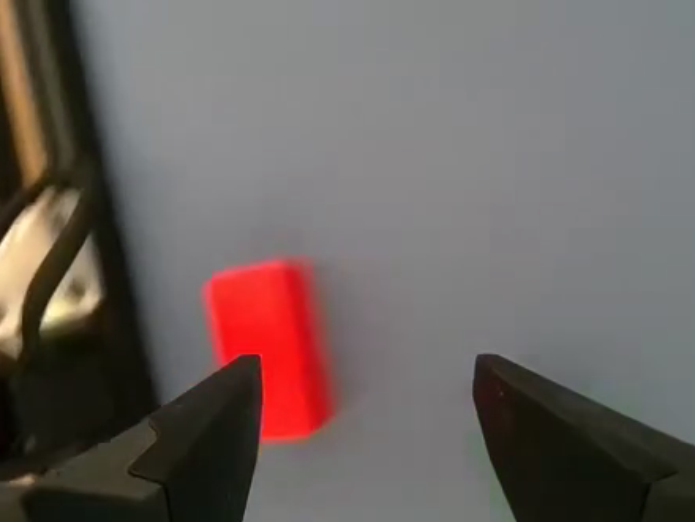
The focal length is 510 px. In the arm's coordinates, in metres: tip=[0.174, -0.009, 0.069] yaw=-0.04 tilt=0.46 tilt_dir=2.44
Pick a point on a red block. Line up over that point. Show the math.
Red block: pixel (258, 299)
Spot straight below the gripper: (419, 333)
Gap right in the picture ~ -0.054 m
Gap up in the picture ~ 0.011 m
Picture right, in the arm's axes = (cos(yaw), sin(yaw)) = (cos(-0.04), sin(-0.04)) = (0.999, -0.040)
Picture up, in the arm's axes = (-sin(yaw), cos(yaw)) = (0.040, 0.999)
Move = gap right * picture right + gap up * picture up = -0.054 * (0.999, -0.040) + 0.011 * (0.040, 0.999) = (-0.054, 0.013) m
Target = tip + move = (0.174, -0.009) + (-0.054, 0.013) = (0.120, 0.004) m
Length of the move = sqrt((-0.054)**2 + 0.013**2) = 0.056 m
Lined up before the move (within 0.02 m)? 0.056 >= 0.02, so no
